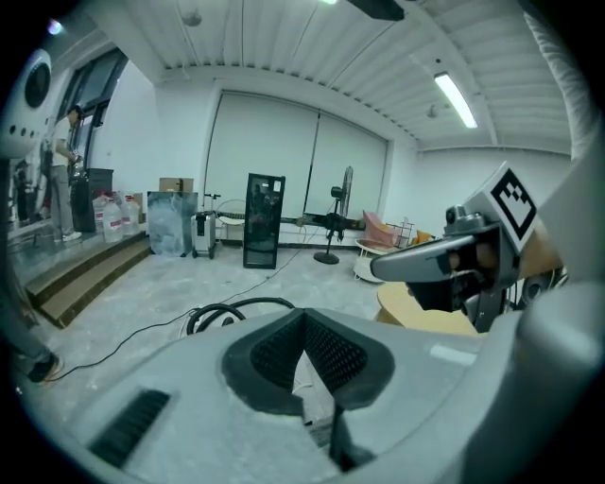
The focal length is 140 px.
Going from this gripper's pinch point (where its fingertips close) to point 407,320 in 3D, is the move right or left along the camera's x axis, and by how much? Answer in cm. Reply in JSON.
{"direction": "right", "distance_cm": 43.4}

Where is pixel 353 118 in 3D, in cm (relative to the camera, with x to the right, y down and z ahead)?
(97.6, -231.1, 220.5)

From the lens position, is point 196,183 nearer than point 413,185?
Yes

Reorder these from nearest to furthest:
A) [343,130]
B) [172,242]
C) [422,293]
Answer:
[422,293] < [172,242] < [343,130]

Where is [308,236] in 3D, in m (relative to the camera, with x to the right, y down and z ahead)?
(0.107, -0.013, 2.569)

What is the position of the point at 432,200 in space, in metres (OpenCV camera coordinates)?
(3.039, -0.859, 2.603)

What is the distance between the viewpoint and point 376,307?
3.970ft

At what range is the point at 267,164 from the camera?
2.196m

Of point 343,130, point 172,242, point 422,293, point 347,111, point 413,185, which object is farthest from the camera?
point 413,185

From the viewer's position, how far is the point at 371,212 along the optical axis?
9.921 feet

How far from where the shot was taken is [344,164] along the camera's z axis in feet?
8.468

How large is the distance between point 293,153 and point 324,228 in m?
1.485

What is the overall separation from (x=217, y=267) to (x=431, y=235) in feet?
13.213

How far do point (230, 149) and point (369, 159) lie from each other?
2726 mm

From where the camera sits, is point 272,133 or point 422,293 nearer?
point 422,293

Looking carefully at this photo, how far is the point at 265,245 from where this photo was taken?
1.586 metres

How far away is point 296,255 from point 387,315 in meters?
1.765

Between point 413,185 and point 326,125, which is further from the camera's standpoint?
point 413,185

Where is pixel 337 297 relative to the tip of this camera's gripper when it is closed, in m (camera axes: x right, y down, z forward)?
(0.331, 0.540, 1.218)

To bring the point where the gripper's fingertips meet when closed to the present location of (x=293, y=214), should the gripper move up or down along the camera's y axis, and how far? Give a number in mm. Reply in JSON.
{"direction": "up", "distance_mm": 487}

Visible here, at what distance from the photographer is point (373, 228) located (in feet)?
7.922

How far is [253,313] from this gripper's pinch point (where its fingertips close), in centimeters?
106.6

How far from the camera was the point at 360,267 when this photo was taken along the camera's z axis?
1694 mm

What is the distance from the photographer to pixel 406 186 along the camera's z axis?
2.923 metres

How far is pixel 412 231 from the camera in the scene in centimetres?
305.5

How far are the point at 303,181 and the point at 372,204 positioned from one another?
1.706 m

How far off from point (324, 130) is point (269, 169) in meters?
1.281
